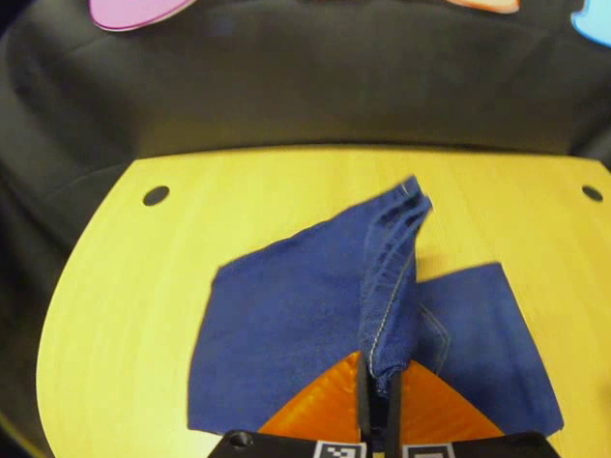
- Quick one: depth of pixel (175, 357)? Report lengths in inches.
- 12 inches
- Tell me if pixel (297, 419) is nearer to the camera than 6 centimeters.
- Nope
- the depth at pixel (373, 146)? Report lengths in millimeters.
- 530 millimeters
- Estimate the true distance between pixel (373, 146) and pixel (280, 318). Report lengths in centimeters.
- 38 centimeters
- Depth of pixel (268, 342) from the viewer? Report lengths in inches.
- 11 inches
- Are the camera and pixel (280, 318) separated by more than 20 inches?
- Nope
